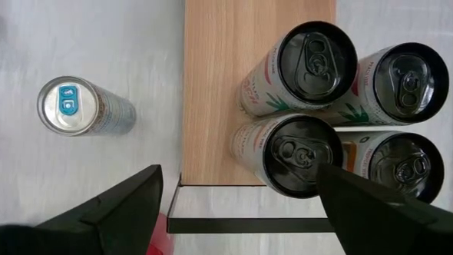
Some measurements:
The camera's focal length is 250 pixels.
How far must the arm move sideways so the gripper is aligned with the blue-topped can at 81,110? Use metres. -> 0.127 m to the left.
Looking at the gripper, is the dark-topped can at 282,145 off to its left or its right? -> Right.
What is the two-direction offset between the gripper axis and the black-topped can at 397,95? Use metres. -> 0.111 m to the right, 0.024 m up.
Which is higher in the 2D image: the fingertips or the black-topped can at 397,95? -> The black-topped can at 397,95.
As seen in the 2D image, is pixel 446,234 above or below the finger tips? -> Below.
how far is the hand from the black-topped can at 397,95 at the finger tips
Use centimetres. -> Roughly 13.4 cm.
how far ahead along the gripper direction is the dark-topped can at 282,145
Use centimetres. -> Roughly 5.3 cm.
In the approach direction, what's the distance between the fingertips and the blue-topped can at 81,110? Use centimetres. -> Roughly 11.0 cm.
